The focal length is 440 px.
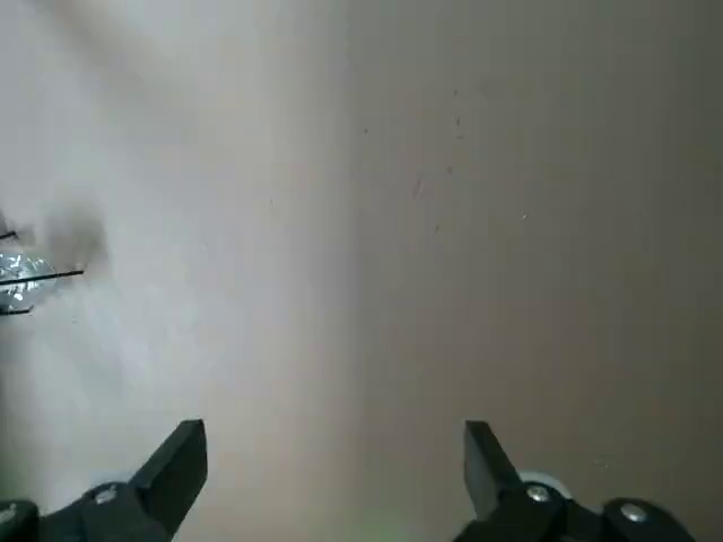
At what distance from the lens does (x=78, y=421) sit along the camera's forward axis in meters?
0.664

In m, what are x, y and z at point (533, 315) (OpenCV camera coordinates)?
(0.231, 0.058, 0.590)

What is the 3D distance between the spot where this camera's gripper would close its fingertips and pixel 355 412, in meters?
0.497

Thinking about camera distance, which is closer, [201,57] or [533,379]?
[201,57]

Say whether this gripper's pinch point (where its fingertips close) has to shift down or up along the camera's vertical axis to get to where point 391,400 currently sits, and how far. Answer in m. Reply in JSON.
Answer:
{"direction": "down", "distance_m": 0.127}

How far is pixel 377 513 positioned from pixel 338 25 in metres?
0.684

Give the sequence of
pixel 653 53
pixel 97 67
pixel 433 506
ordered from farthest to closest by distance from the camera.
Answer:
1. pixel 433 506
2. pixel 97 67
3. pixel 653 53

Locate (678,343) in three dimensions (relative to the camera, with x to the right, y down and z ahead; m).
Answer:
(0.423, 0.095, 0.582)

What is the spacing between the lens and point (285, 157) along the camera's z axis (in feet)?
1.894

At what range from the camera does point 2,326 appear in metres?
0.645

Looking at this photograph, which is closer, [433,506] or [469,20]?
[469,20]

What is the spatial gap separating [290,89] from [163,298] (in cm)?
33.9

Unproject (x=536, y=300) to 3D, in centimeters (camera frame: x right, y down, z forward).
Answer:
(23.2, 3.8, 58.6)

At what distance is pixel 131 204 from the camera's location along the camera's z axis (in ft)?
1.974

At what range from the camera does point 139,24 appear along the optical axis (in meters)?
0.561

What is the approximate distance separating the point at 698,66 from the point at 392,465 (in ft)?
2.146

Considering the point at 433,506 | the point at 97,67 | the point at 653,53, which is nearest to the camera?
the point at 653,53

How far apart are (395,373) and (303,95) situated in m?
0.394

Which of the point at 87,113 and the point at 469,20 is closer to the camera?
the point at 469,20

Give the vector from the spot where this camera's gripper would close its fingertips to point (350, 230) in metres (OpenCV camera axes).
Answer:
(-0.008, -0.111, 0.432)

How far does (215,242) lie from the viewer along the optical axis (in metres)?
0.603

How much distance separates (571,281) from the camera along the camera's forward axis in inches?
22.78

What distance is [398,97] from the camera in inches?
21.85

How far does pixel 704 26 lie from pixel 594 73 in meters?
0.128

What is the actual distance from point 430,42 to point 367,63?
82mm

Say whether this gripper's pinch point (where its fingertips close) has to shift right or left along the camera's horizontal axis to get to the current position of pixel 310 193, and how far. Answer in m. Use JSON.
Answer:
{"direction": "left", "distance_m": 0.062}

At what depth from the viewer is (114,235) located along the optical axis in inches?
24.05
